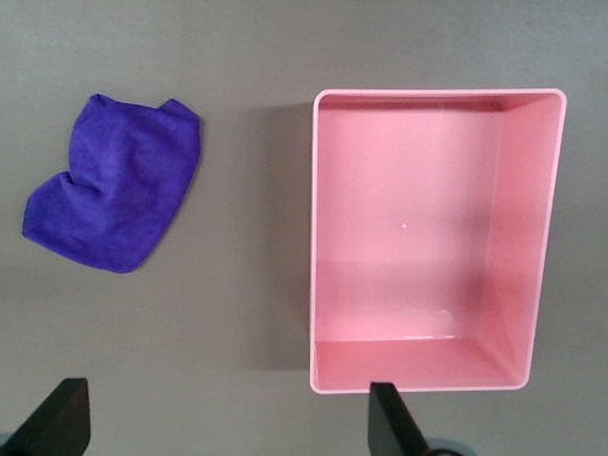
How far away from the fingertips is the cloth at 116,182? No need to be exact.
41 cm
